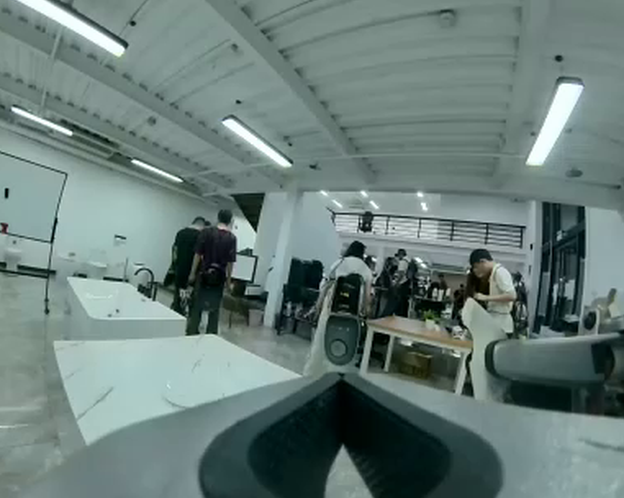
Check whether the distance from the camera to the table at column 148, row 385 exceeds 1 foot. True or false?

True

Find the distance between pixel column 406, row 244 and the camera. Use feet. Leave out the unit.

22.0

camera-to-pixel column 118, row 143 minus camera-to-pixel column 429, row 374 (feet)? Leave out the unit.

3.8

Is pixel column 253, row 271 more in the foreground than pixel column 292, row 94? True or false?

False

